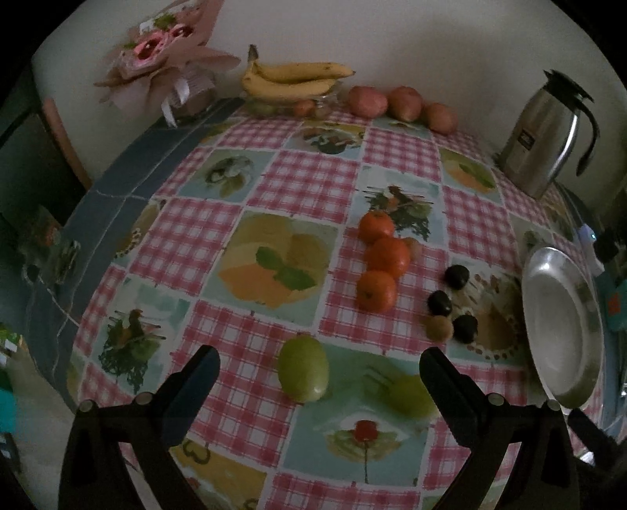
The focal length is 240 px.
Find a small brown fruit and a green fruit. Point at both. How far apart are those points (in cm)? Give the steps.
Small brown fruit: at (439, 328), depth: about 19.1 cm
Green fruit: at (303, 369), depth: about 16.0 cm
Offset in the image plane: about 12.0 cm
Depth offset = 19.1 - 16.0 = 3.1 cm
Straight-line distance = sqrt(offset in the image plane^2 + depth offset^2) = sqrt(12.0^2 + 3.1^2) = 12.4 cm
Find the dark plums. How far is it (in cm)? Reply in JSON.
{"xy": [440, 303], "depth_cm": 20.1}
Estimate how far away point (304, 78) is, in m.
0.35
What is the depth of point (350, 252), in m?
0.25
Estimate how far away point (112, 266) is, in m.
0.24
